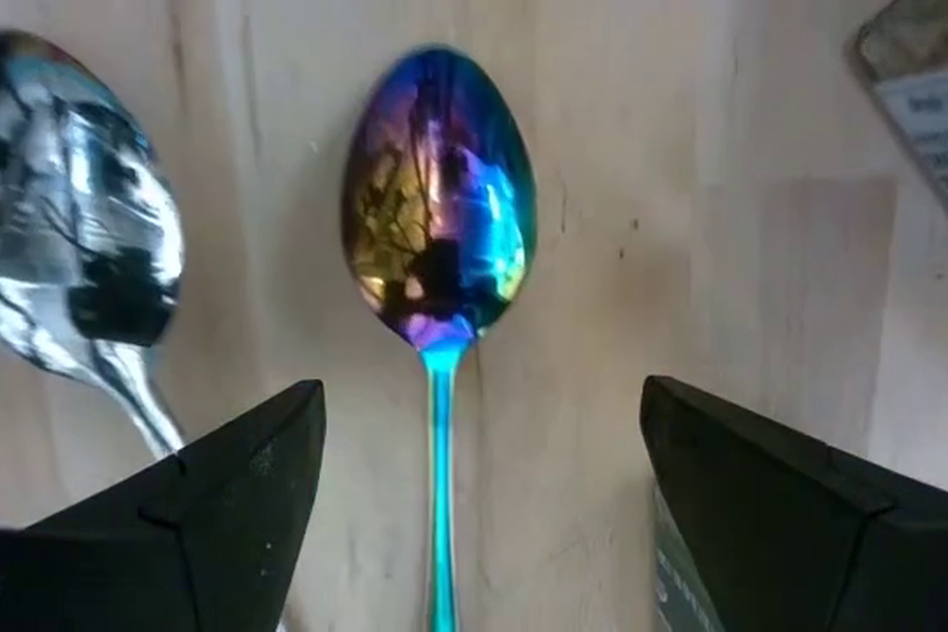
Input: Measure the gap from the fingertips to the iridescent spoon @ (x=436, y=201). (Unit: cm) Answer in JSON.
Output: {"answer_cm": 4.2}
Input: To get the tool pointing straight at the silver spoon @ (x=55, y=229), which way do I go and by how much in cm? Answer in JSON. Use signs: + is left and up.
Output: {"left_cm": 7.9, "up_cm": 3.4}
Input: In this picture, how far from the camera is the silver spoon @ (x=55, y=229) in cm? Answer in JSON.
Output: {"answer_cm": 10.0}
